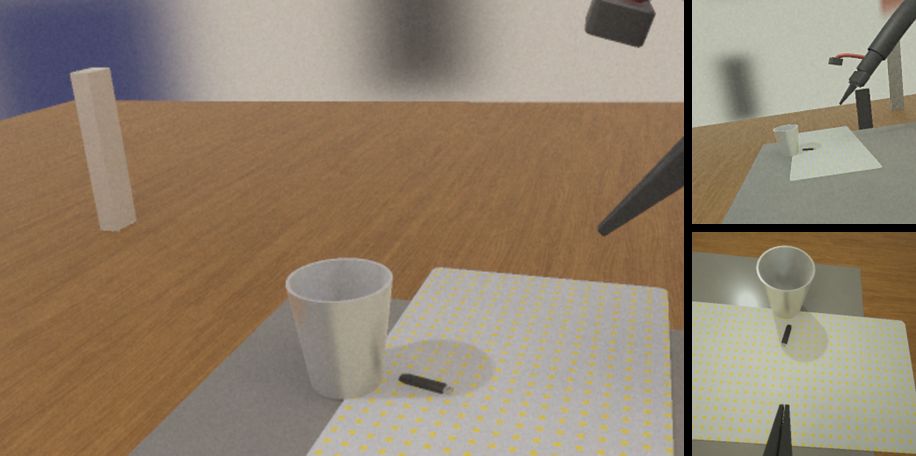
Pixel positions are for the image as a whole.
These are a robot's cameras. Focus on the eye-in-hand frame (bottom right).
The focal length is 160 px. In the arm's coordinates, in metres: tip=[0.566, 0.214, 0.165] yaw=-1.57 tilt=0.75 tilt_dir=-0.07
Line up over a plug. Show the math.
Plug: pixel (786, 335)
Where the gripper would land if lowered straight down: (785, 406)
Offset right in the image ≈ -0.004 m
Offset up in the image ≈ 0.133 m
Image right, in the arm's axes = (cos(yaw), sin(yaw)) = (cos(-1.57), sin(-1.57)) = (0.001, -1.000)
Image up, in the arm's axes = (-sin(yaw), cos(yaw)) = (1.000, 0.001)
Move = offset right * image right + offset up * image up = -0.004 * (0.001, -1.000) + 0.133 * (1.000, 0.001) = (0.133, 0.004) m
Goal = tip + move = (0.566, 0.214) + (0.133, 0.004) = (0.699, 0.218) m
Distance to move = sqrt(0.133^2 + 0.004^2) = 0.133 m
Lined up already (within 0.02 m)? 0.133 >= 0.02, so no
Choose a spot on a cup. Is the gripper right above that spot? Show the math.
Cup: pixel (786, 275)
Where the gripper would land if lowered straight down: (785, 406)
Offset right in the image ≈ -0.009 m
Offset up in the image ≈ 0.240 m
Image right, in the arm's axes = (cos(yaw), sin(yaw)) = (cos(-1.57), sin(-1.57)) = (0.001, -1.000)
Image up, in the arm's axes = (-sin(yaw), cos(yaw)) = (1.000, 0.001)
Move = offset right * image right + offset up * image up = -0.009 * (0.001, -1.000) + 0.240 * (1.000, 0.001) = (0.240, 0.009) m
Goal = tip + move = (0.566, 0.214) + (0.240, 0.009) = (0.806, 0.223) m
Distance to move = sqrt(0.240^2 + 0.009^2) = 0.240 m
Lined up (within 0.02 m)? 0.240 >= 0.02, so no
